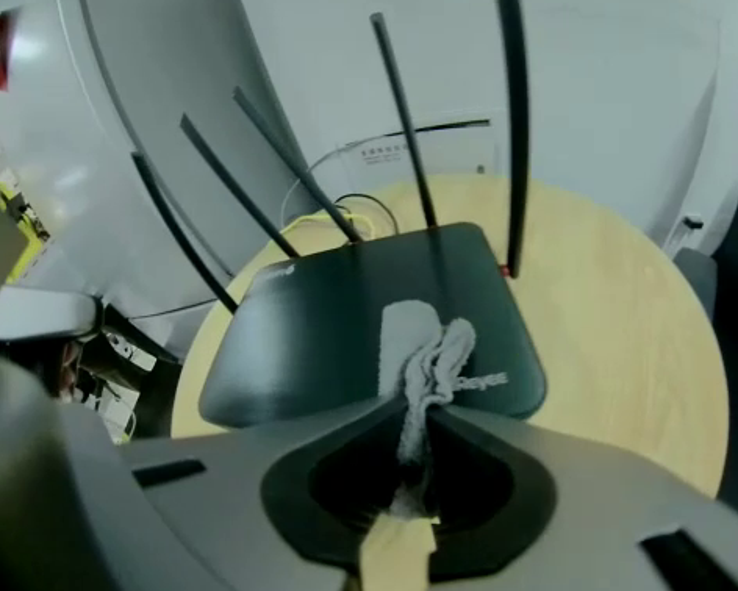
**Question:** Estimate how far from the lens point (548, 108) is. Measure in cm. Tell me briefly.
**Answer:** Maybe 26.0 cm.

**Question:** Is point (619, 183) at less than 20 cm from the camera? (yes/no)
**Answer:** no

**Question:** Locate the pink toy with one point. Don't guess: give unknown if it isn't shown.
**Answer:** unknown

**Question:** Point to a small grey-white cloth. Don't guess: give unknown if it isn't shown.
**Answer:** (427, 361)

